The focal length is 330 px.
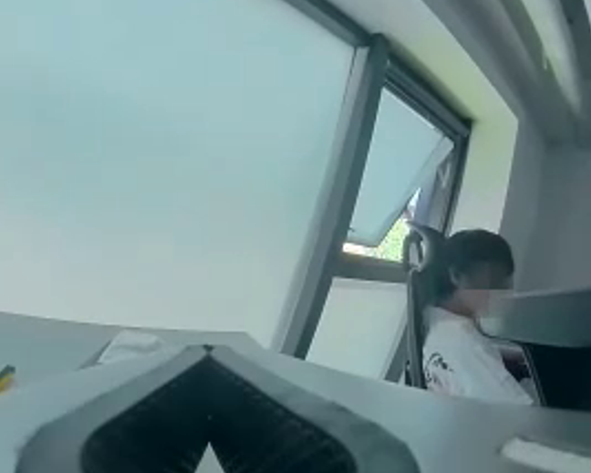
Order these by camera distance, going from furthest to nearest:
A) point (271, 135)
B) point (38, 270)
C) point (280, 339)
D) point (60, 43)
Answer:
1. point (280, 339)
2. point (271, 135)
3. point (38, 270)
4. point (60, 43)

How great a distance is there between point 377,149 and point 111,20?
1306 millimetres

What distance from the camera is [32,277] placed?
696 mm

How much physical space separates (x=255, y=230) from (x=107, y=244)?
496mm

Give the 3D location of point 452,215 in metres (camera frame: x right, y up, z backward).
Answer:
(0.868, 0.100, -1.852)

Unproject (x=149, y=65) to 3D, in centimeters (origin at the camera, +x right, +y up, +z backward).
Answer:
(-37.6, 46.1, -75.9)

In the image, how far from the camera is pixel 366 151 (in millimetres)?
1263

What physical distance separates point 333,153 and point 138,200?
75.8 cm

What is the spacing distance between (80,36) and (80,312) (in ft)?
2.484

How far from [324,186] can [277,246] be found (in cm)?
29.3

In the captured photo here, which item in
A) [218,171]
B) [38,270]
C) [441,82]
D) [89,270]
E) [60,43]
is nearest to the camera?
[60,43]

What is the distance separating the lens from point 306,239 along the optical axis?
4.261 feet

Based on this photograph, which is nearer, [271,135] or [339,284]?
[271,135]

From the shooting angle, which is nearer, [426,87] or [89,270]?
[89,270]

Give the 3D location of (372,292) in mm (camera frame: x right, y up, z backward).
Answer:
(390, -283, -1728)

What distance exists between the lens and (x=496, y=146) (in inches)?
67.21

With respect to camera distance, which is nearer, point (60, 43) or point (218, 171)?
point (60, 43)

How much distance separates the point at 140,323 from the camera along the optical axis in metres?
0.940

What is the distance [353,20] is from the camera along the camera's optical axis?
111.6 centimetres

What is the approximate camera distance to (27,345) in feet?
1.195

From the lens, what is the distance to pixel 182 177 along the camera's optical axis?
912 millimetres

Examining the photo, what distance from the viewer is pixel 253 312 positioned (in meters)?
1.230

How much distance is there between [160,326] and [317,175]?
774 mm
